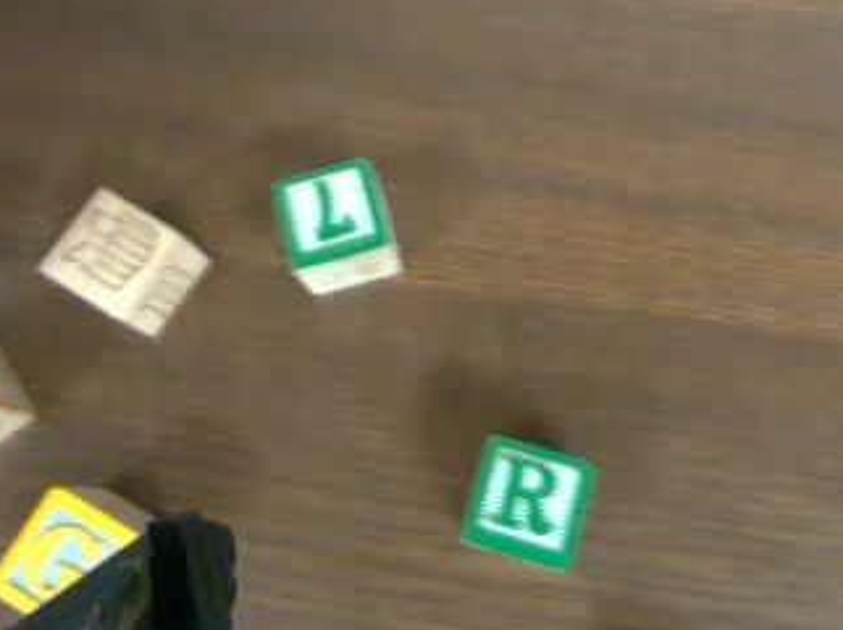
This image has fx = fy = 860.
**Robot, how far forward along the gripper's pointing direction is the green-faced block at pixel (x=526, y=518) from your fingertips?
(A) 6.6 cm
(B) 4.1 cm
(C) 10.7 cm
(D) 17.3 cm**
C

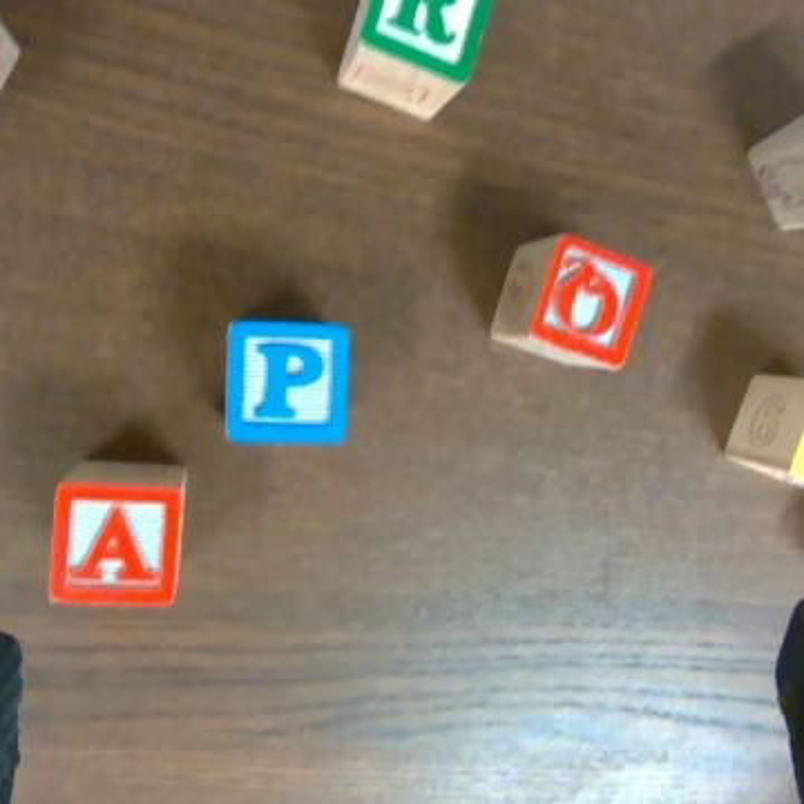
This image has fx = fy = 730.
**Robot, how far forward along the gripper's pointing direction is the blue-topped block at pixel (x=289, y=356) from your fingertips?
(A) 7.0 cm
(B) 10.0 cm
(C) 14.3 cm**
B

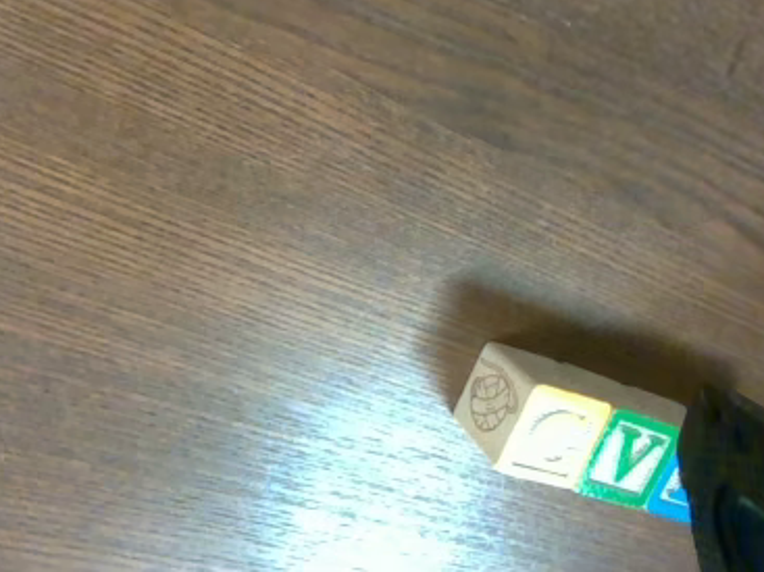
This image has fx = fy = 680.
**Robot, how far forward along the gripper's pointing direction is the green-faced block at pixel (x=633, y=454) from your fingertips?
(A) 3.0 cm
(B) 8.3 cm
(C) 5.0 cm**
B

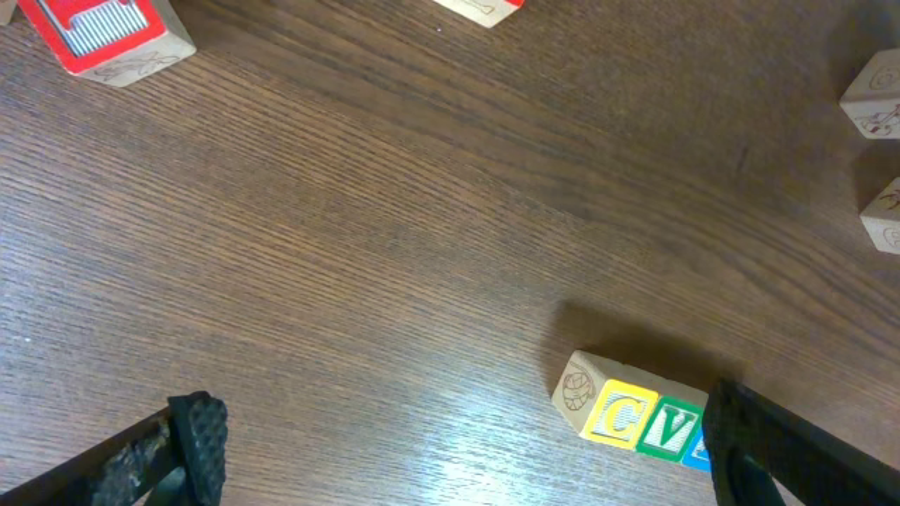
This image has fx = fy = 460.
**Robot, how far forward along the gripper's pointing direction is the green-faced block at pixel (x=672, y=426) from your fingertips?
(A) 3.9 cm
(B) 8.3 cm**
B

